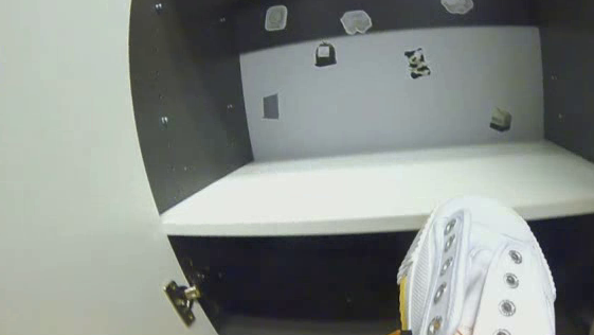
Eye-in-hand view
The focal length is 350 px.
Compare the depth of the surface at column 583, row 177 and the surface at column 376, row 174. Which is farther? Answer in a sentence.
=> Between the surface at column 583, row 177 and the surface at column 376, row 174, the object deeper in the scene is the surface at column 376, row 174.
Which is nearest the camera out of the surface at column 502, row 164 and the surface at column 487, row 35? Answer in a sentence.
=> Between the surface at column 502, row 164 and the surface at column 487, row 35, the lens is nearest to the surface at column 502, row 164.
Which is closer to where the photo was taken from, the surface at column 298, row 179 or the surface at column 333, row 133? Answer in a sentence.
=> Comparing the surface at column 298, row 179 with the surface at column 333, row 133, the nearer to the camera is the surface at column 298, row 179.
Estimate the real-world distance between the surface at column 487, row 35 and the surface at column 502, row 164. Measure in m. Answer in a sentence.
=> Taking depth into account, the surface at column 487, row 35 and the surface at column 502, row 164 are 0.247 m apart.
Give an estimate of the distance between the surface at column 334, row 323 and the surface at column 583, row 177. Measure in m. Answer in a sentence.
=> The actual distance between the surface at column 334, row 323 and the surface at column 583, row 177 is close to 0.358 m.
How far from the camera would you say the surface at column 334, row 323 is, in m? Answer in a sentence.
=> The estimated depth of the surface at column 334, row 323 from the camera is 0.396 m.
